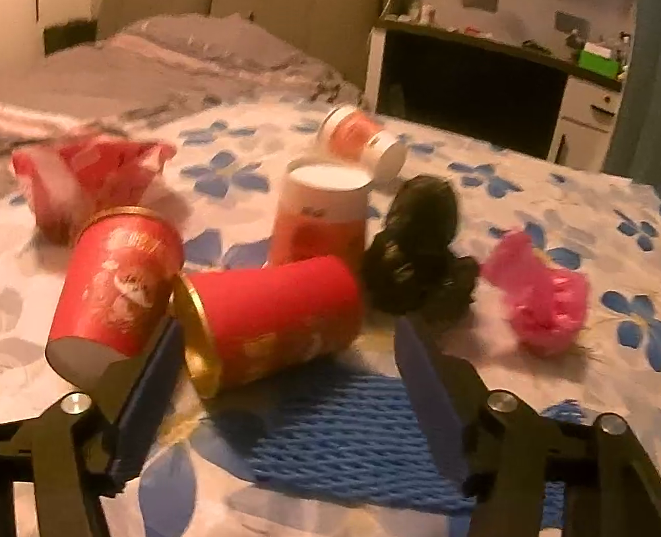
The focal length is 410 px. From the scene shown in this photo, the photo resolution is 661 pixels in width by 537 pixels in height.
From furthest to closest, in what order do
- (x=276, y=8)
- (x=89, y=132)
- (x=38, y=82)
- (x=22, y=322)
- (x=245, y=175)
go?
(x=276, y=8), (x=38, y=82), (x=89, y=132), (x=245, y=175), (x=22, y=322)

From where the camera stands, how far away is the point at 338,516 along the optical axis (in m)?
0.155

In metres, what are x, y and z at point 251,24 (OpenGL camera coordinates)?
(-0.325, 1.052, -1.525)

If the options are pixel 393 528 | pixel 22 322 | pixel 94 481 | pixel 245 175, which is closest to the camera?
pixel 94 481

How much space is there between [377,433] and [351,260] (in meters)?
0.107

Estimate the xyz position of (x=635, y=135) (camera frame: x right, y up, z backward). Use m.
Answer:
(0.923, 0.353, -0.919)

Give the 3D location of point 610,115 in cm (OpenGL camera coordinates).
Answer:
(97.0, 47.5, -107.9)

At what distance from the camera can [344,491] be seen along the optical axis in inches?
6.34

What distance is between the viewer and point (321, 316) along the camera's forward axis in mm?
192

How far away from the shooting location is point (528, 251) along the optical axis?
0.705ft

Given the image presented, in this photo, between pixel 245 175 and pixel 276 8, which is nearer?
pixel 245 175

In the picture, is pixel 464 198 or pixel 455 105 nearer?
pixel 464 198

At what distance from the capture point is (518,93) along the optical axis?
1.291m

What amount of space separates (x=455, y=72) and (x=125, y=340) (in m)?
1.616

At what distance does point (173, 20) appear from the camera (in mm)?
1534

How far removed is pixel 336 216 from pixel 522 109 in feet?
4.595

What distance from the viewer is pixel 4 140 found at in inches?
26.75

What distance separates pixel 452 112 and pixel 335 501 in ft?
5.358

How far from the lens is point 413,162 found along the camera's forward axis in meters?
0.499

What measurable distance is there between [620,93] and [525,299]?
1.313 metres

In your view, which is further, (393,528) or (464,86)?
(464,86)

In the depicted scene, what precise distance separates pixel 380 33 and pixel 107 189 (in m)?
1.295

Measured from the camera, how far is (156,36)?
4.851 feet
